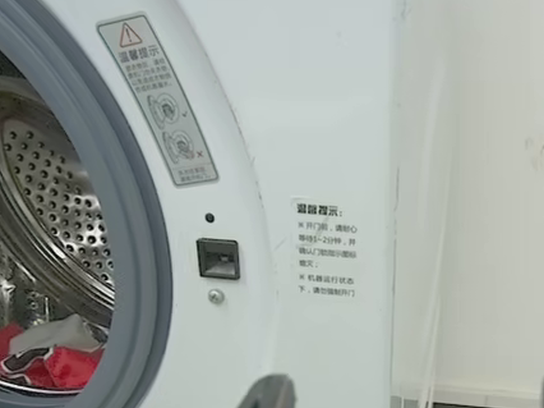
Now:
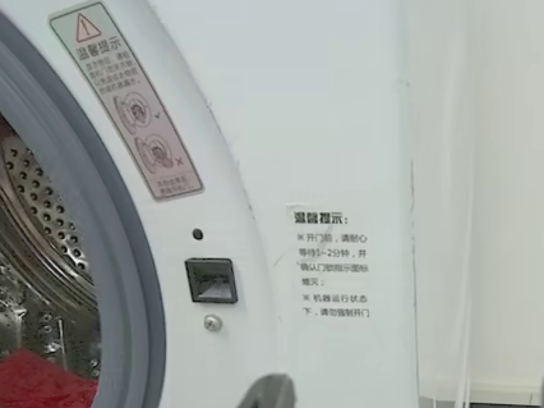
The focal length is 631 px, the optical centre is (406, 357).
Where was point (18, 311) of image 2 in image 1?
[6, 286]
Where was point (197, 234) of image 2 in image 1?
[209, 218]
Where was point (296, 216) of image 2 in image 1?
[299, 207]
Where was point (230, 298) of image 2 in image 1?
[233, 275]
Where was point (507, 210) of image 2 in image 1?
[478, 222]
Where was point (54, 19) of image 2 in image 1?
[101, 26]
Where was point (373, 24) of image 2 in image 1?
[374, 55]
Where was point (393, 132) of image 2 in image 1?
[385, 143]
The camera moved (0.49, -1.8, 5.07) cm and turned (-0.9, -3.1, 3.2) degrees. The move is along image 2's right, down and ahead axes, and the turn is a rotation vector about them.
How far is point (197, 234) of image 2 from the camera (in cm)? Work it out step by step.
Same point in image 1: (209, 218)
Lens distortion: small
Without the rotation = (209, 218) rotated by (0.9, 3.1, -3.2) degrees = (238, 220)
Shift in x = 238 - 197 = 41 px
Pixels from centre = 238 - 406 = -168 px
Depth = (focal length * move right - pixels from centre * move ahead) / shift = (631 * 0.49 - (-168) * 5.07) / 41 = (309.19 - (-851.76)) / 41 = 1160.95 / 41 = 28.3 cm
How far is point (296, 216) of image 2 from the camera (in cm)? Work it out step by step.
Same point in image 1: (299, 207)
Lens distortion: small
Without the rotation = (299, 207) rotated by (0.9, 3.1, -3.2) degrees = (325, 203)
Shift in x = 325 - 296 = 29 px
Pixels from centre = 325 - 406 = -81 px
Depth = (focal length * move right - pixels from centre * move ahead) / shift = (631 * 0.49 - (-81) * 5.07) / 29 = (309.19 - (-410.67)) / 29 = 719.86 / 29 = 24.8 cm
